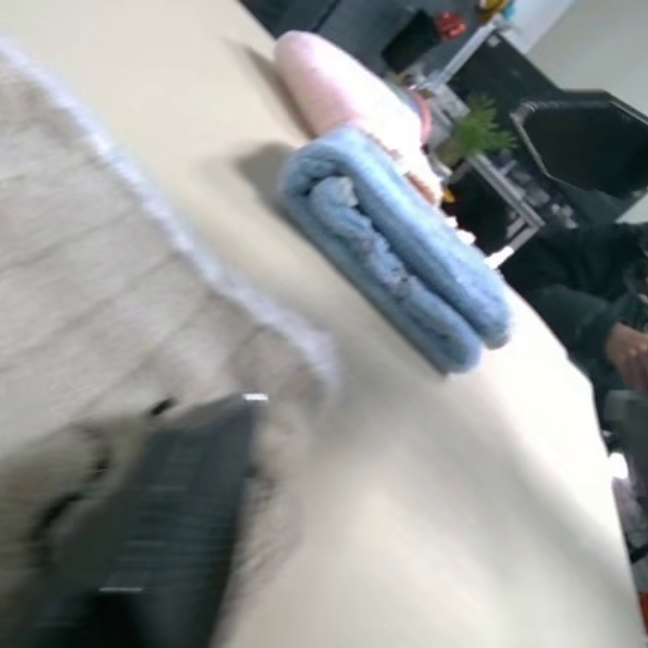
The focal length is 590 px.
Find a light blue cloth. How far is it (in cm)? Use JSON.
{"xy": [348, 200], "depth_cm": 31.2}
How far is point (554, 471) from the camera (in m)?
0.351
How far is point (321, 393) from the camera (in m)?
0.210
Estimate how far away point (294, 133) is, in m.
0.437
